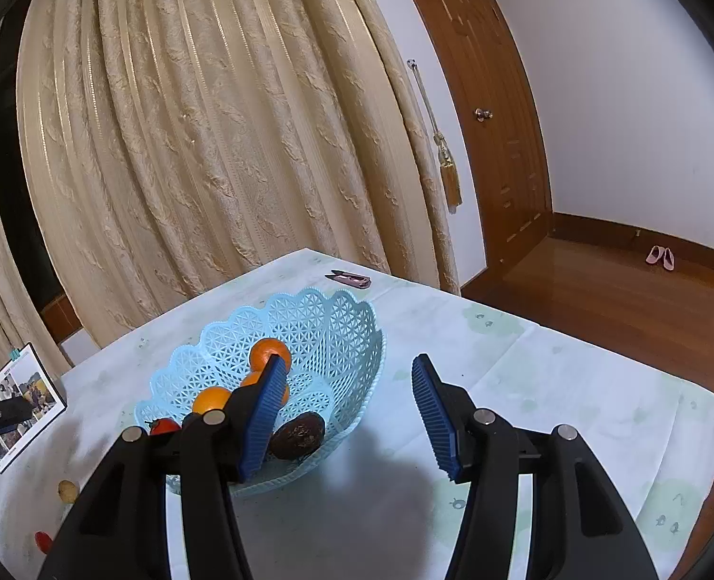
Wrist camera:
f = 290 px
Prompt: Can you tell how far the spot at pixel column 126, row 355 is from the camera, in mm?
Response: The distance between the lens and the spot at pixel column 126, row 355 is 401 mm.

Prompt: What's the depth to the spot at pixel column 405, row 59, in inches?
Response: The camera sees the spot at pixel column 405, row 59 at a depth of 36.4 in.

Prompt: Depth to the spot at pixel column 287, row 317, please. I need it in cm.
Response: From the viewpoint of this photo, the spot at pixel column 287, row 317 is 28.7 cm away.

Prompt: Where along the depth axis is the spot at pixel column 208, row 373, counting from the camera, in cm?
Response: Looking through the camera, the spot at pixel column 208, row 373 is about 25.5 cm away.

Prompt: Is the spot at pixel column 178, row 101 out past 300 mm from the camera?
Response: yes

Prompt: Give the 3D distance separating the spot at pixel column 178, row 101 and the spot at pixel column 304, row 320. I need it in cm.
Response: The spot at pixel column 178, row 101 and the spot at pixel column 304, row 320 sit about 67.0 cm from each other.

